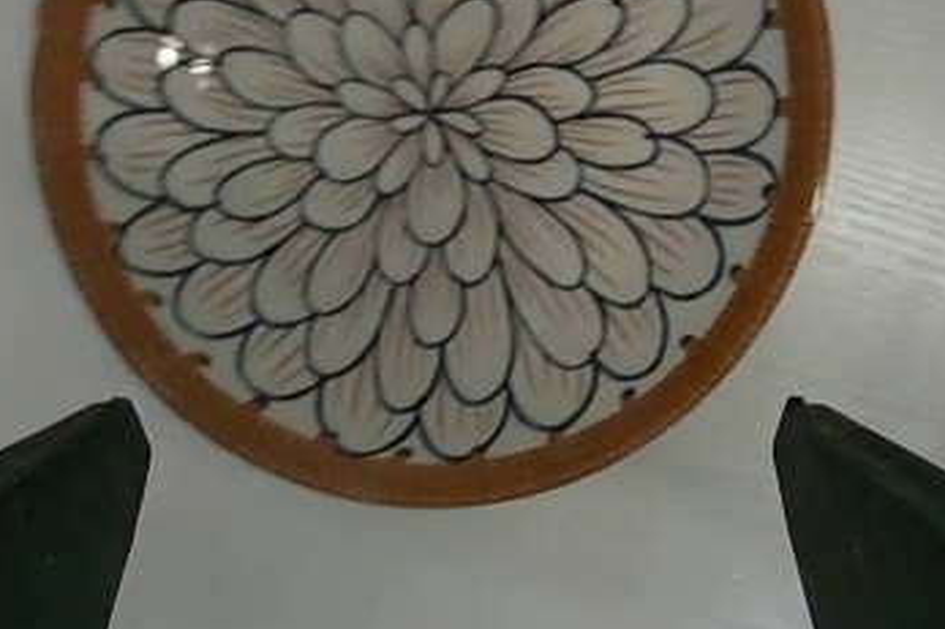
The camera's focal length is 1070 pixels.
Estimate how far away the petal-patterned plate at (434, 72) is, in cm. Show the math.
Physical span ≈ 20.4 cm
Edges: (36, 88), (829, 88)
Span in pixels = 829 - 36 = 793 px
Distance from the camera = focal length * physical span / span in pixels = 1070 * 20.4 / 793 = 27.5 cm
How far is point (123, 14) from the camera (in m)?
0.288
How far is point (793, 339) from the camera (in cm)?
28.9
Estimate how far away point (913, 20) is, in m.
0.273
